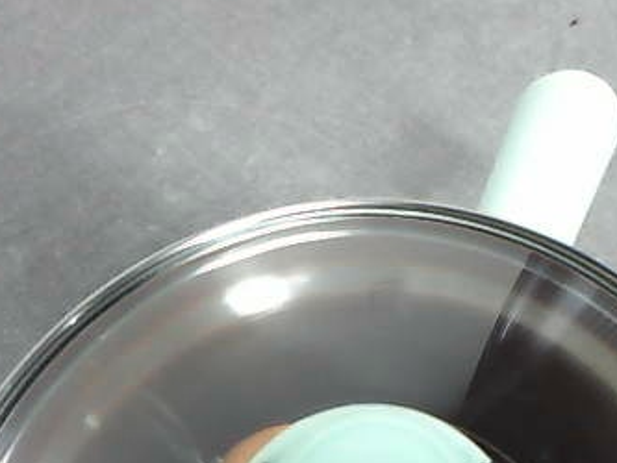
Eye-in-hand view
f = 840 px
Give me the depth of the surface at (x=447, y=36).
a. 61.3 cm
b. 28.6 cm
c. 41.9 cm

c

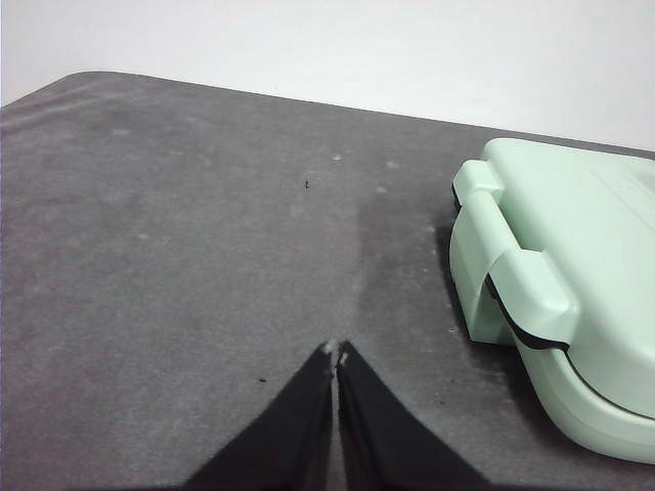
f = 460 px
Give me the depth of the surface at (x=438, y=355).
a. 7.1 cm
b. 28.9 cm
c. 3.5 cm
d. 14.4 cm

b

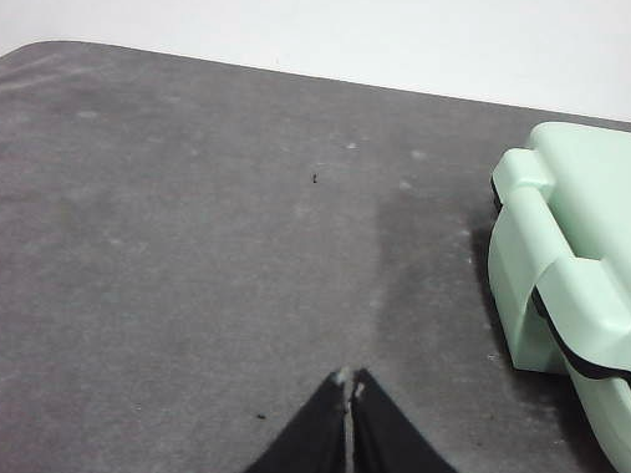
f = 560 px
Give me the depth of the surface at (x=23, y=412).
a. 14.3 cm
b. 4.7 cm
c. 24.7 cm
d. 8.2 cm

c

